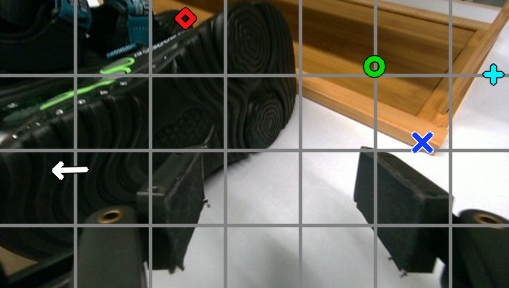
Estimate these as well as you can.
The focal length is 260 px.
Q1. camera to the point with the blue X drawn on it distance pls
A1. 17.1cm

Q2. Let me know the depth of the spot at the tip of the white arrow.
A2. 9.5cm

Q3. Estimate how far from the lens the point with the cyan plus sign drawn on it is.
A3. 22.9cm

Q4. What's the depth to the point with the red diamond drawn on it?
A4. 24.9cm

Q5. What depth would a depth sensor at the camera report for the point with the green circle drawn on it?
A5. 23.9cm

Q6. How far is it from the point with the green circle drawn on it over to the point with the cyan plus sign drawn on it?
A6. 10.3cm

